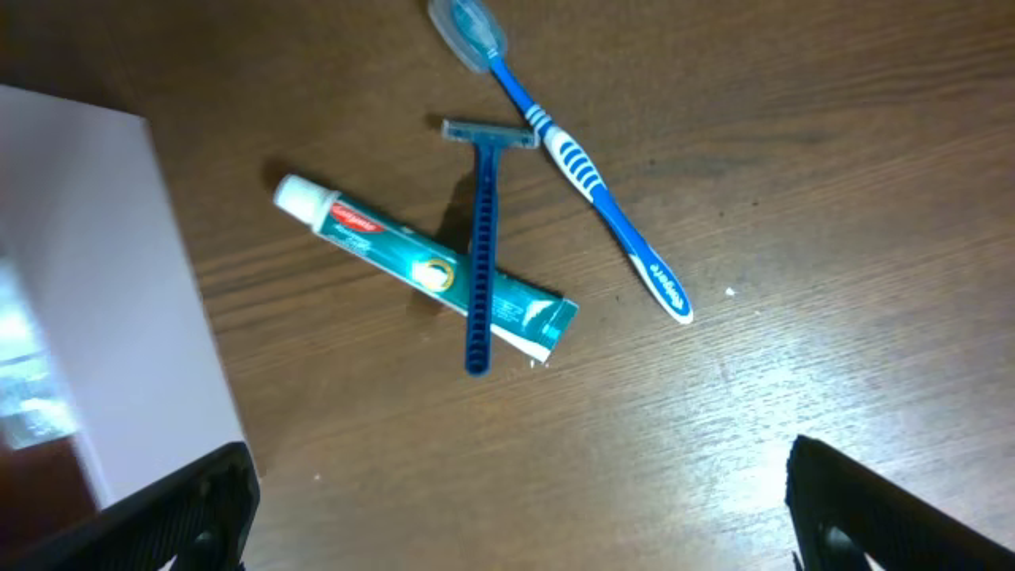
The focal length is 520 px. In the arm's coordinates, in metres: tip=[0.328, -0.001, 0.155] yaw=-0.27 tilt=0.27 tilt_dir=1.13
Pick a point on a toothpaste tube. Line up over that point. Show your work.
Toothpaste tube: pixel (533, 314)
Spot straight below the gripper: (489, 314)
Gap right in the image ~ 0.022 m
Gap up in the image ~ -0.004 m
Image right, in the arm's axes = (cos(yaw), sin(yaw)) = (cos(-0.27), sin(-0.27)) = (0.964, -0.267)
Image up, in the arm's axes = (-sin(yaw), cos(yaw)) = (0.267, 0.964)
Move = gap right * image right + gap up * image up = 0.022 * (0.964, -0.267) + (-0.004) * (0.267, 0.964) = (0.020, -0.010) m
Target = tip + move = (0.328, -0.001) + (0.020, -0.010) = (0.348, -0.011) m
Length of the move = sqrt(0.020**2 + (-0.010)**2) = 0.022 m
Lined up before the move (within 0.02 m)? 0.022 >= 0.02, so no
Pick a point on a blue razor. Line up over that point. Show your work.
Blue razor: pixel (492, 140)
Spot straight below the gripper: (489, 314)
Gap right in the image ~ 0.002 m
Gap up in the image ~ 0.076 m
Image right, in the arm's axes = (cos(yaw), sin(yaw)) = (cos(-0.27), sin(-0.27)) = (0.964, -0.267)
Image up, in the arm's axes = (-sin(yaw), cos(yaw)) = (0.267, 0.964)
Move = gap right * image right + gap up * image up = 0.002 * (0.964, -0.267) + 0.076 * (0.267, 0.964) = (0.022, 0.073) m
Target = tip + move = (0.328, -0.001) + (0.022, 0.073) = (0.350, 0.072) m
Length of the move = sqrt(0.022**2 + 0.073**2) = 0.076 m
Lined up before the move (within 0.02 m)? 0.076 >= 0.02, so no
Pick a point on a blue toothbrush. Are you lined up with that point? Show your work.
Blue toothbrush: pixel (463, 26)
Spot straight below the gripper: (489, 314)
Gap right in the image ~ -0.011 m
Gap up in the image ~ 0.127 m
Image right, in the arm's axes = (cos(yaw), sin(yaw)) = (cos(-0.27), sin(-0.27)) = (0.964, -0.267)
Image up, in the arm's axes = (-sin(yaw), cos(yaw)) = (0.267, 0.964)
Move = gap right * image right + gap up * image up = -0.011 * (0.964, -0.267) + 0.127 * (0.267, 0.964) = (0.023, 0.125) m
Target = tip + move = (0.328, -0.001) + (0.023, 0.125) = (0.351, 0.124) m
Length of the move = sqrt(0.023**2 + 0.125**2) = 0.127 m
Lined up (within 0.02 m)? 0.127 >= 0.02, so no
